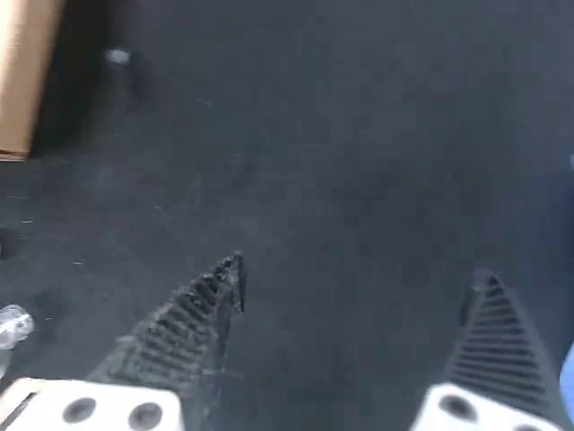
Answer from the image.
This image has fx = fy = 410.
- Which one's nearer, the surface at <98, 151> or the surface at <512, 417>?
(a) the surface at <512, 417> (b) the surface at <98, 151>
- (a)
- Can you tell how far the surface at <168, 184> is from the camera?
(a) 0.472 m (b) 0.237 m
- (b)
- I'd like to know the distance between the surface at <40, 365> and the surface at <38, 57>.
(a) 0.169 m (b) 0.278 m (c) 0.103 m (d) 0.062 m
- (a)
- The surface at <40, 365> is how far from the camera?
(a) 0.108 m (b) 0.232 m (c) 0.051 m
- (b)
